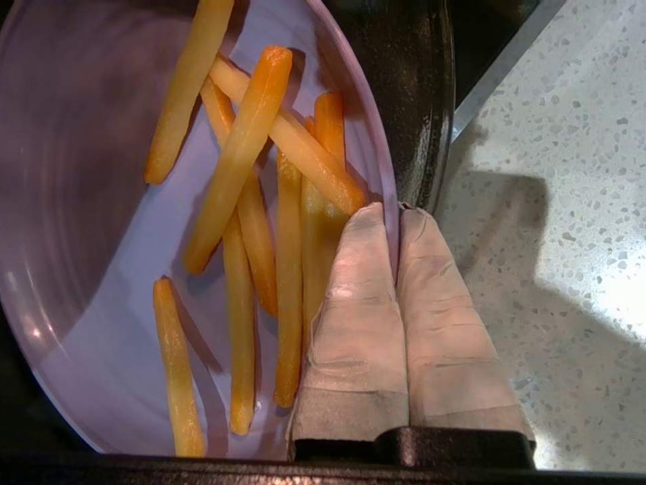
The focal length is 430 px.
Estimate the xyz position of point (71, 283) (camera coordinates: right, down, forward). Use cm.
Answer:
(-11.7, 1.9, 20.8)

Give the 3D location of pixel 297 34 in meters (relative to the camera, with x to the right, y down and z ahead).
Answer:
(-0.008, -0.070, 0.147)

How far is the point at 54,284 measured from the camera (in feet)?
0.67

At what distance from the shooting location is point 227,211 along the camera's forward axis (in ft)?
0.52

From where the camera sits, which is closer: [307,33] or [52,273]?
[307,33]

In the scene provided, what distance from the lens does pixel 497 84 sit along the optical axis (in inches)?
6.53

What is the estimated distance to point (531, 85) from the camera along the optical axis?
170 millimetres

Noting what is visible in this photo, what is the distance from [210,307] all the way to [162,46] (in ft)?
0.36

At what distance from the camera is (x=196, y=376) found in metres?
0.19

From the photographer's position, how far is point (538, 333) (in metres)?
0.18

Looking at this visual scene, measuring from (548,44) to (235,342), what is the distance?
0.553 ft

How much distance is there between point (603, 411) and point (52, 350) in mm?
240

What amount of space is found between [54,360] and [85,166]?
0.09 meters

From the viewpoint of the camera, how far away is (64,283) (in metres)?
0.21

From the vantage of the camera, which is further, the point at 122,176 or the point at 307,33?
the point at 122,176

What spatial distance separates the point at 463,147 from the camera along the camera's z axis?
18.5 centimetres

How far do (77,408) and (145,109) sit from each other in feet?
0.43

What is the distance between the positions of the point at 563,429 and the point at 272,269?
0.14 meters

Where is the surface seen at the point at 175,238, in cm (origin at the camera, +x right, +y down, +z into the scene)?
(-6.5, -0.2, 19.8)

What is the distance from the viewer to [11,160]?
0.19 meters
